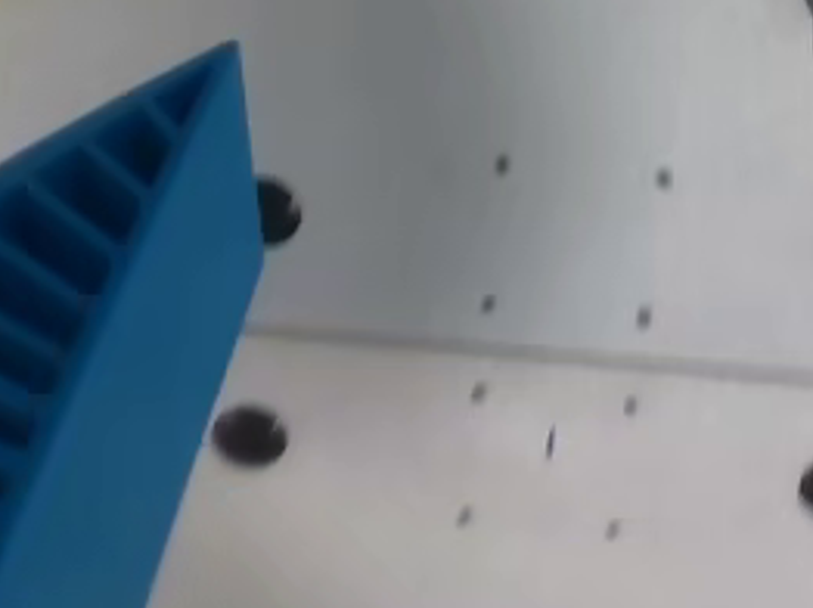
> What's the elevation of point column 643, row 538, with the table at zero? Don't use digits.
zero centimetres
